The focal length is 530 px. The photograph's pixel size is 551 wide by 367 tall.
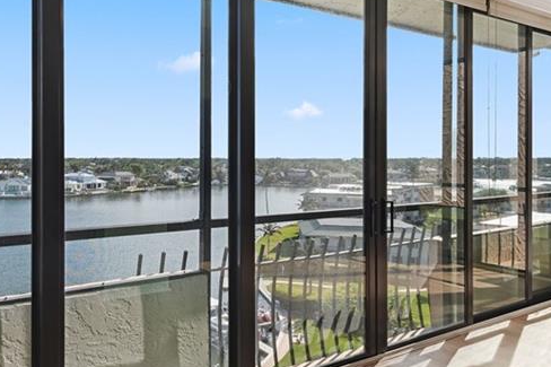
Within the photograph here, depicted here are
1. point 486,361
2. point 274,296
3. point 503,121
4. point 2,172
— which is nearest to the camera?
point 2,172

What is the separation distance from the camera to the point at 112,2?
2.32 metres

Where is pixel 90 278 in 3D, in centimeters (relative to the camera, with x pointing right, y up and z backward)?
(-84, -43, -231)

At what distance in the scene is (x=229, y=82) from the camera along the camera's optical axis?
2.73 metres

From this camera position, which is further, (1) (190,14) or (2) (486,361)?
(2) (486,361)

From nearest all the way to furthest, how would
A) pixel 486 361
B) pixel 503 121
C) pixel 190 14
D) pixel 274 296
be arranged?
1. pixel 190 14
2. pixel 274 296
3. pixel 486 361
4. pixel 503 121

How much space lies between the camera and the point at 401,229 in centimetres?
382

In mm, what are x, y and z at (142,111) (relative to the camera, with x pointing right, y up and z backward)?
(-639, 345, -2441)

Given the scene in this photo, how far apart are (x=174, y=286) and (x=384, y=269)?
5.11 ft

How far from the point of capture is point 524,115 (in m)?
4.89

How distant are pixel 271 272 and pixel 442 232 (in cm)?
163

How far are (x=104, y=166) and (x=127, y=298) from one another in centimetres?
63

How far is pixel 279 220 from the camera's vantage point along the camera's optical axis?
3.07 metres

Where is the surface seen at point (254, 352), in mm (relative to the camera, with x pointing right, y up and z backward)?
(-134, -902, -2922)

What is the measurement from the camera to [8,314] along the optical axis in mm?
2068

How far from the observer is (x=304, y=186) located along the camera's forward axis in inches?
126

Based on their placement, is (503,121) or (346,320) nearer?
(346,320)

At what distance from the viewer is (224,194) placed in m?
2.76

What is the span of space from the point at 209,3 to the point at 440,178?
88.7 inches

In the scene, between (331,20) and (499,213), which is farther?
(499,213)

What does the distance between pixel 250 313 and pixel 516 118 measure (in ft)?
10.2

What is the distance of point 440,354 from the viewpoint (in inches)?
149

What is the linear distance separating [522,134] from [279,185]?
2.77 meters
